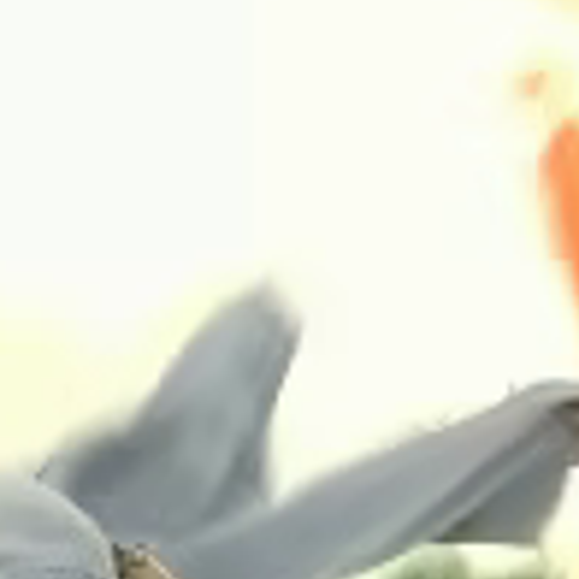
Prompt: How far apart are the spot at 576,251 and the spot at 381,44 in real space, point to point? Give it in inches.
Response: Roughly 13.5 inches.

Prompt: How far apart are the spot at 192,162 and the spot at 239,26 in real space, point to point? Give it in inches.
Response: Roughly 5.0 inches.

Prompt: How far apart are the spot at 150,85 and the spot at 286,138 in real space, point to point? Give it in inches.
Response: Roughly 5.9 inches.

